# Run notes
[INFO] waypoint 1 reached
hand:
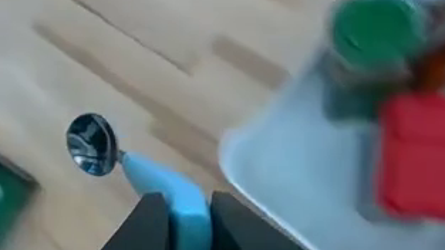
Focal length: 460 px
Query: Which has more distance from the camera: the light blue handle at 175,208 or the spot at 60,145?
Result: the spot at 60,145
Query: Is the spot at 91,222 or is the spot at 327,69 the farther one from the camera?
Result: the spot at 91,222
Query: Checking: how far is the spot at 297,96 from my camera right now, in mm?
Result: 359 mm
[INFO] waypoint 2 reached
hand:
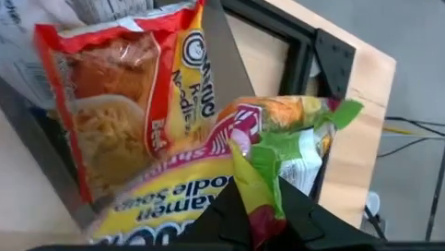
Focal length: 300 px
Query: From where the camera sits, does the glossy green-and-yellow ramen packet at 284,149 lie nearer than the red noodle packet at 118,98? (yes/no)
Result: yes
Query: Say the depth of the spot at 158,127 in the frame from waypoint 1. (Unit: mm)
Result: 372 mm
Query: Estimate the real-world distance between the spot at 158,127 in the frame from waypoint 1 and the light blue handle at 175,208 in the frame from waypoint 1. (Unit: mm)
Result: 279 mm
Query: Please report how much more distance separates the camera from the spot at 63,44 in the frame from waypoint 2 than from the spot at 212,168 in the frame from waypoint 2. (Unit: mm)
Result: 22 mm
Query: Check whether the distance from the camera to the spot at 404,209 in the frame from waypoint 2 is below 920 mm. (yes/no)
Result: no
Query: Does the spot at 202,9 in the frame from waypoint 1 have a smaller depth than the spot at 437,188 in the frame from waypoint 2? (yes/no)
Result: yes
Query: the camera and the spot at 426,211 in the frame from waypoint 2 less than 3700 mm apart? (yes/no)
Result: yes
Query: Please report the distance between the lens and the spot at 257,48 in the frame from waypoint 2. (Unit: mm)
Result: 300 mm
